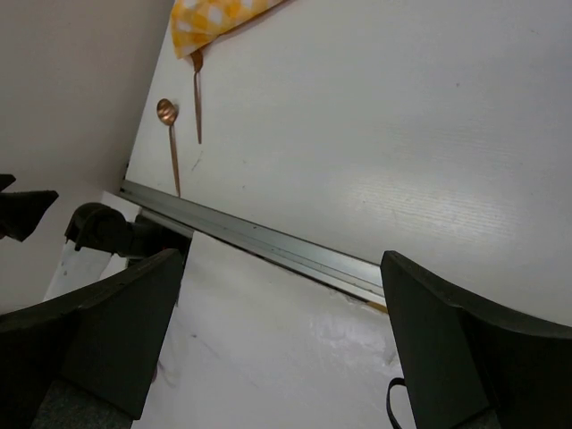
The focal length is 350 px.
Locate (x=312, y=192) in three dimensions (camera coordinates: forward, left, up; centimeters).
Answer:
(43.9, -2.3, 2.4)

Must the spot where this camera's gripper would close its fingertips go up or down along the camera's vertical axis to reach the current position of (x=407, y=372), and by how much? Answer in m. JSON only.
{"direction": "down", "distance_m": 0.034}

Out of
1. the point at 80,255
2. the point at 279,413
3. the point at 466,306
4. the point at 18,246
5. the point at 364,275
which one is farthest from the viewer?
the point at 18,246

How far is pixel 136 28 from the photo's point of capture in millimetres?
804

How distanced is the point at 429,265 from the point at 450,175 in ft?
0.29

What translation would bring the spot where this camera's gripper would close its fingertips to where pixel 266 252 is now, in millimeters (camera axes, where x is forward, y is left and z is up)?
(322, 31, -35)

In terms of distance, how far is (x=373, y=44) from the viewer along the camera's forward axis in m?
0.41

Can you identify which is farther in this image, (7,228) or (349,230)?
(7,228)

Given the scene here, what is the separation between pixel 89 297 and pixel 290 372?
36.2cm

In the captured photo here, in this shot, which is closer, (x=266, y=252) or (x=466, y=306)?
(x=466, y=306)

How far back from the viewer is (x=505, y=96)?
1.023 ft

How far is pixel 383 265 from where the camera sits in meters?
0.15

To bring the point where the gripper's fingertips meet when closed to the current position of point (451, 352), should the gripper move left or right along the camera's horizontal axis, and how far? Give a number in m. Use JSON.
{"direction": "right", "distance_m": 0.043}

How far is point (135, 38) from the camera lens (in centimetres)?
80.8

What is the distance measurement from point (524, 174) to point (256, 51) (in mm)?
426

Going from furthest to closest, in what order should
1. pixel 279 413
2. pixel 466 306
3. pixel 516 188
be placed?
pixel 279 413 → pixel 516 188 → pixel 466 306

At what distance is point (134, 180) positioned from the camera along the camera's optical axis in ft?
2.49

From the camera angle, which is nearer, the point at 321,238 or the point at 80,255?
the point at 321,238

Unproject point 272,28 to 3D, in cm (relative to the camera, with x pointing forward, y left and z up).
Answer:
(53.7, 3.4, 28.3)

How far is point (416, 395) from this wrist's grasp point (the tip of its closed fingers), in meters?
0.07

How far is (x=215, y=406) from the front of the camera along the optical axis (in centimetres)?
48.3

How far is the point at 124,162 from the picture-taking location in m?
0.85

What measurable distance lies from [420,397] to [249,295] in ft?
1.26

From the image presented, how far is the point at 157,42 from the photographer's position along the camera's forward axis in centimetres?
84.4

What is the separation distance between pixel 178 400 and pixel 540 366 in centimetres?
59.6

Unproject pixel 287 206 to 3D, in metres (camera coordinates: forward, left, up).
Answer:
(0.463, 0.009, 0.007)

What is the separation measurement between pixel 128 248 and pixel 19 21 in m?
0.50
